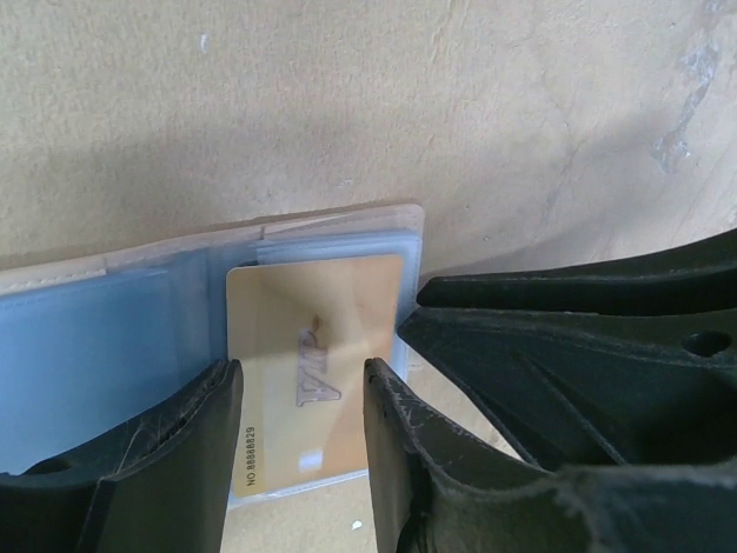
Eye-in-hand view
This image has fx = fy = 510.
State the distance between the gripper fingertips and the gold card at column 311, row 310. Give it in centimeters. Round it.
2 cm
